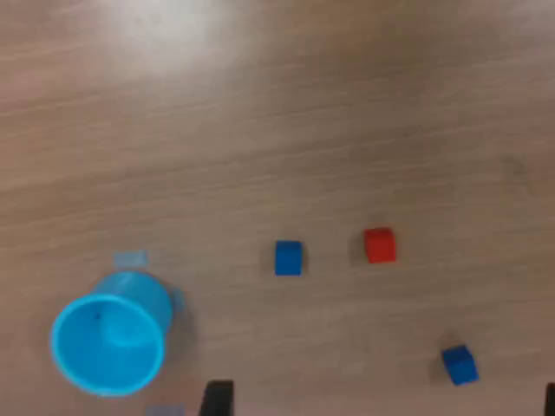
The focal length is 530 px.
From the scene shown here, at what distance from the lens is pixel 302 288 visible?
0.535 m

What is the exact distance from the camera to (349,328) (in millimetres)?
546

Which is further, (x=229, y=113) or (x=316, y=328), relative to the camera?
(x=316, y=328)

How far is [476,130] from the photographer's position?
1.600 ft

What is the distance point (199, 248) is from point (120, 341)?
128mm

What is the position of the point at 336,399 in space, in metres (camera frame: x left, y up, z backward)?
(-0.063, -0.202, -0.569)

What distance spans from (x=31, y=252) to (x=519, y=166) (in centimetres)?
47.7

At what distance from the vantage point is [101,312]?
1.762 ft

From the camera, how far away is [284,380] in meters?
0.564

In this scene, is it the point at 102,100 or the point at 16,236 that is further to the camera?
the point at 16,236

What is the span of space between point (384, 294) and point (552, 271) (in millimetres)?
163

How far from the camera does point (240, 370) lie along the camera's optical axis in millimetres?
562

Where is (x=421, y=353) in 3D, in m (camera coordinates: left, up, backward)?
(-0.150, -0.148, -0.551)

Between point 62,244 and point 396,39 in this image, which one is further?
point 62,244

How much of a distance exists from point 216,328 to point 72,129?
0.241 metres

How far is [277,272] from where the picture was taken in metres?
0.497

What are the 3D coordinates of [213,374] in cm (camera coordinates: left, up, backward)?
(6.7, -17.5, -56.4)

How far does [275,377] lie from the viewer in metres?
0.563

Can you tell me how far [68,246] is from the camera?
528mm

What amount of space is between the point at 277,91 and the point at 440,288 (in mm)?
251

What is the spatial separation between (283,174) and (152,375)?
0.715 ft
